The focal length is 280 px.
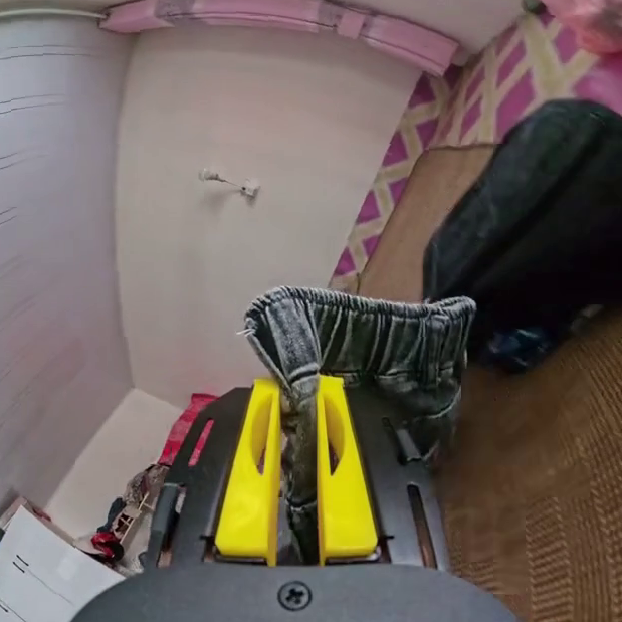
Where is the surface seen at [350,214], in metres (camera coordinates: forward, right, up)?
(1.873, 0.258, 0.649)

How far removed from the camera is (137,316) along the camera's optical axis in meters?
2.64

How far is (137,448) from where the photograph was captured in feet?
8.73

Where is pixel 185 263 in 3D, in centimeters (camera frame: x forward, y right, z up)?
(226.7, -104.0, 42.8)

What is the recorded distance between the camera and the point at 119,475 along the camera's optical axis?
233.2 cm

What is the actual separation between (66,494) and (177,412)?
5.602ft

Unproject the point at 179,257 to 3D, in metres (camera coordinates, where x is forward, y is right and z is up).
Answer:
(2.246, -1.086, 0.480)

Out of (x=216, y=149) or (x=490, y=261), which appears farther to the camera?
(x=216, y=149)

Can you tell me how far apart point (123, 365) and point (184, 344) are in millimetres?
1052

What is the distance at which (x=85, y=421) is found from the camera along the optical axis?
237.4 centimetres

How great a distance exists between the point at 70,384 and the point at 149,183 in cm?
195.5

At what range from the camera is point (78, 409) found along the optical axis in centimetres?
223.0

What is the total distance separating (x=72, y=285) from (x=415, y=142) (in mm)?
2697

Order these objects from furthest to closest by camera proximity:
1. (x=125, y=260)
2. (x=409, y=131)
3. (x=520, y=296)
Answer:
1. (x=125, y=260)
2. (x=409, y=131)
3. (x=520, y=296)

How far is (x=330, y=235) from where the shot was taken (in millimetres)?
1968

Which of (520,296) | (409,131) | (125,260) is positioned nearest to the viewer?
(520,296)

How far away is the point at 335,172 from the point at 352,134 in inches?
10.63

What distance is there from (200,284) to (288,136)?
1.36m

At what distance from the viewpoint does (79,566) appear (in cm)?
110.9

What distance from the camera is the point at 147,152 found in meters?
1.84

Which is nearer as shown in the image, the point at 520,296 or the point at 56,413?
the point at 520,296

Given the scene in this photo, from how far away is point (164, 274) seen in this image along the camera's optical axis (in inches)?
92.69
